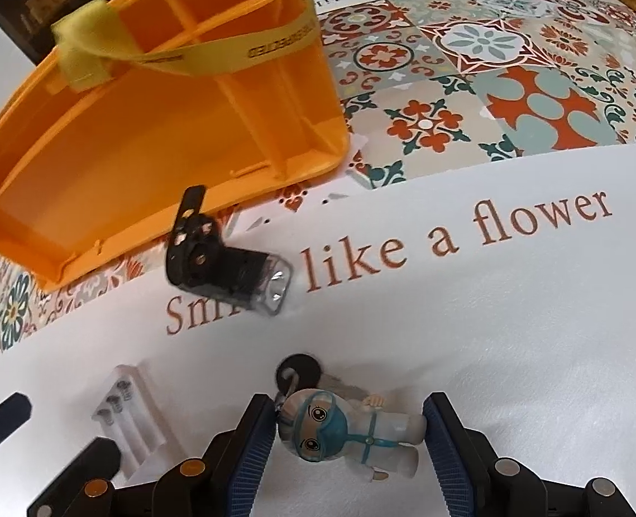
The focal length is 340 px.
Compare the depth of the figurine keychain at (351,432) and the spot at (555,346); which is closer to the camera? The figurine keychain at (351,432).
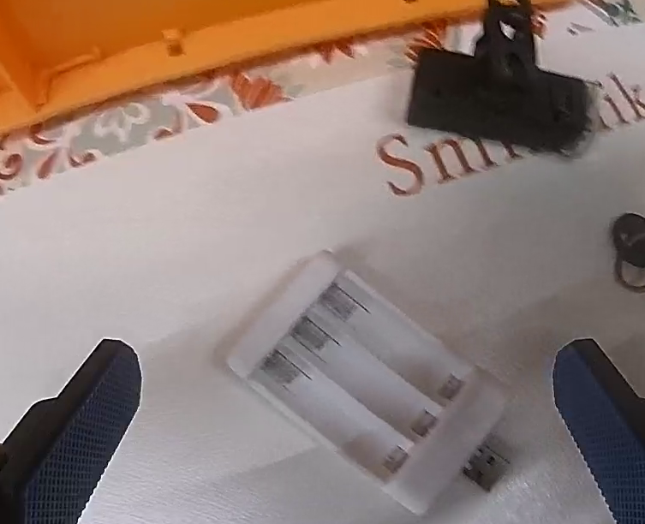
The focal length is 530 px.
Compare the depth of the spot at (438,173) and the white battery charger at (365,379); which is closer to the camera? The white battery charger at (365,379).
